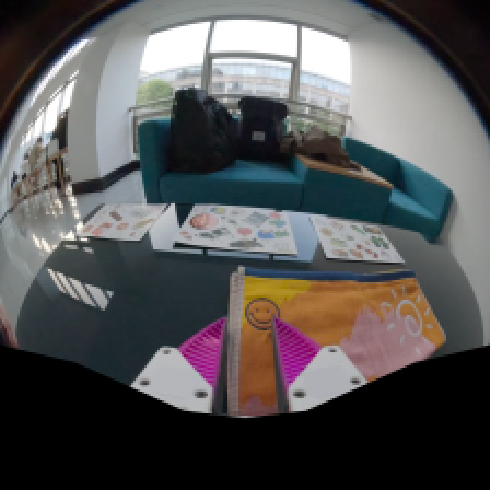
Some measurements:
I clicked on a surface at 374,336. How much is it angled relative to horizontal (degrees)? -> 1°
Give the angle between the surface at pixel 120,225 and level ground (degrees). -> 1°
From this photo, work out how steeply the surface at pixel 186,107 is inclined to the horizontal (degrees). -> 83°
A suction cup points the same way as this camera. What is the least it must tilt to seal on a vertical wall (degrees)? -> 37°
